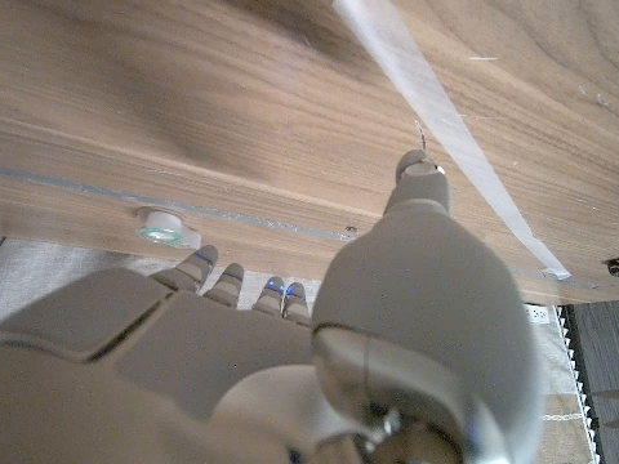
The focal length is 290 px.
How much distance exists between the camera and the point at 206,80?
0.561ft

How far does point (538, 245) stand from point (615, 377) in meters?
1.875

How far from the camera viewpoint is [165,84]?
17.4 cm

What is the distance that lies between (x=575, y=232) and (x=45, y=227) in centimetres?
70.5

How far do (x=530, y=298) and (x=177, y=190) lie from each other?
0.895m

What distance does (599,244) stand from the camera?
0.393 m

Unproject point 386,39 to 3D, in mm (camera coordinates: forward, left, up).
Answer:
(147, -38, 88)

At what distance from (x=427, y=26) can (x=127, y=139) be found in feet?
0.704

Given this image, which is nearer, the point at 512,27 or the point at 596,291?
the point at 512,27

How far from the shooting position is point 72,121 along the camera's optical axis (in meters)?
0.206

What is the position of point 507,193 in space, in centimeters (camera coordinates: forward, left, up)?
(27.9, -18.9, 3.3)

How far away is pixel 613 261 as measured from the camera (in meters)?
0.453

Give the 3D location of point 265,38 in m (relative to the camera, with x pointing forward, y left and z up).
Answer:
(0.147, 0.023, 0.090)

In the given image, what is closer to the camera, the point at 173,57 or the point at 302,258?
the point at 173,57

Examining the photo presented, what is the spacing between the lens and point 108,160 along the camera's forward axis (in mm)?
247

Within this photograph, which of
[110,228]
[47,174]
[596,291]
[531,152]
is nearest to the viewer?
[531,152]

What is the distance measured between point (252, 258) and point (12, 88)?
0.362 metres

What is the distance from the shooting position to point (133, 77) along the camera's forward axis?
170 millimetres

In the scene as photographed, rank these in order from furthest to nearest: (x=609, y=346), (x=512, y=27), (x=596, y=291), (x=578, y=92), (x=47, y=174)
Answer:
(x=609, y=346), (x=596, y=291), (x=47, y=174), (x=578, y=92), (x=512, y=27)

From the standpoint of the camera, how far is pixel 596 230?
0.354 metres

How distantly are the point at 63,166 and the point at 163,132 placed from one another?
12.4cm

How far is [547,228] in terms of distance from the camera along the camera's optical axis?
354 mm

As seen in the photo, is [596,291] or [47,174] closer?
[47,174]
